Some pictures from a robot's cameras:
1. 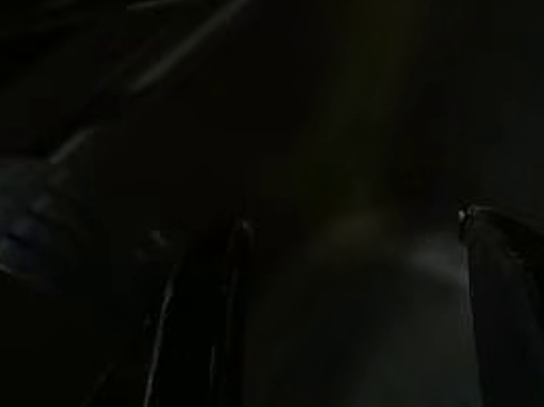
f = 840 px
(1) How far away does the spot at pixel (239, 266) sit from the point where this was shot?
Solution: Seen from the camera, the spot at pixel (239, 266) lies at a depth of 9.6cm.
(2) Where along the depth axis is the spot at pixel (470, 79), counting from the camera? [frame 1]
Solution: The camera is separated from the spot at pixel (470, 79) by 34.1cm.
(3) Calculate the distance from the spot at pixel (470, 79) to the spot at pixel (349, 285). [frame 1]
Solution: Between the spot at pixel (470, 79) and the spot at pixel (349, 285), the distance is 12.2cm.
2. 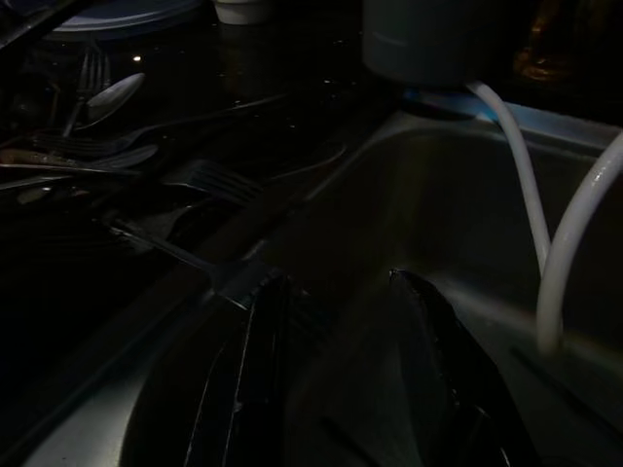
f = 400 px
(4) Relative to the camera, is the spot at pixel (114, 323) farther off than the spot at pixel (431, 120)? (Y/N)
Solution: N
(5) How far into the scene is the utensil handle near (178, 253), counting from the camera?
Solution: In camera coordinates, the utensil handle near (178, 253) has a depth of 19.7cm.
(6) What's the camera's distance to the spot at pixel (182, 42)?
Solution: From where the picture was taken, the spot at pixel (182, 42) is about 41.1cm away.
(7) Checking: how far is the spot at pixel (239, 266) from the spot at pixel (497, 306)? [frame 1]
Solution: The spot at pixel (497, 306) lies at a distance from the spot at pixel (239, 266) of about 2.9cm.
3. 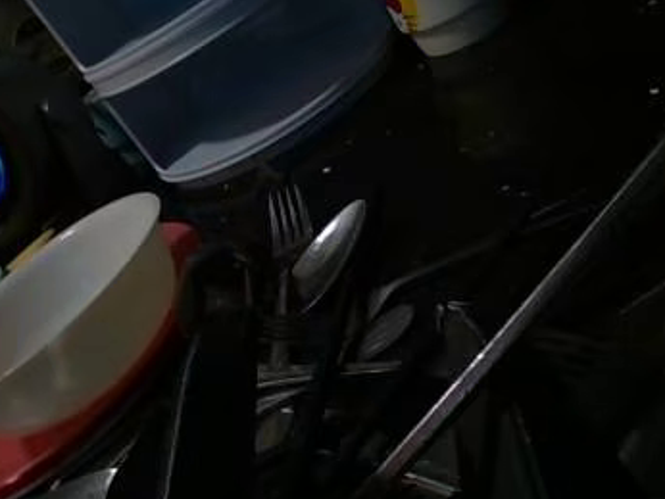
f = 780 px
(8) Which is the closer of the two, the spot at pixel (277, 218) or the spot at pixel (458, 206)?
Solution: For the spot at pixel (277, 218) versus the spot at pixel (458, 206), closer to the camera is the spot at pixel (458, 206).
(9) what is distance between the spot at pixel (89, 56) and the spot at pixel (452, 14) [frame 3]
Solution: The Euclidean distance from the spot at pixel (89, 56) to the spot at pixel (452, 14) measures 26.8cm.
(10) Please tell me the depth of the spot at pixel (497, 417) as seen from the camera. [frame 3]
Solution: The spot at pixel (497, 417) sits 8.5cm from the camera.
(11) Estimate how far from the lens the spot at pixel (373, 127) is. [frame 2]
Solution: The distance from the camera to the spot at pixel (373, 127) is 31.8cm.
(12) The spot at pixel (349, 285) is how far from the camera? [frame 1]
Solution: Relative to the camera, the spot at pixel (349, 285) sits at a depth of 41.1cm.
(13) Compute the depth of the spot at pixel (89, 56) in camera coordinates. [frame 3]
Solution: Measured from the camera, the spot at pixel (89, 56) is 56.7cm away.
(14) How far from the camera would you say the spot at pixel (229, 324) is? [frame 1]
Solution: In camera coordinates, the spot at pixel (229, 324) has a depth of 8.5cm.
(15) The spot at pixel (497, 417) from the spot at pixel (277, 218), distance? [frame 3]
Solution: Measured point to point, the spot at pixel (497, 417) and the spot at pixel (277, 218) are 36.0cm apart.
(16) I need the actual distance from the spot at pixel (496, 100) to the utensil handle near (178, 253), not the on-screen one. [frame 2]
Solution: Measured in 3D, the distance from the spot at pixel (496, 100) to the utensil handle near (178, 253) is 26.4cm.
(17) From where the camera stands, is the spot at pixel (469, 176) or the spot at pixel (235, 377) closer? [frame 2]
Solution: When the spot at pixel (469, 176) and the spot at pixel (235, 377) are compared by distance to the camera, the closer is the spot at pixel (235, 377).
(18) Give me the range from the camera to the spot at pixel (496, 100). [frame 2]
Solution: The spot at pixel (496, 100) appears at a camera distance of 30.8cm.
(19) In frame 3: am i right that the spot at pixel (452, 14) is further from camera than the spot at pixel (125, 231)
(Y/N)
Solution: Y
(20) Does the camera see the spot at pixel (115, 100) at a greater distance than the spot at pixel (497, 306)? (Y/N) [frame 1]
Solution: Y
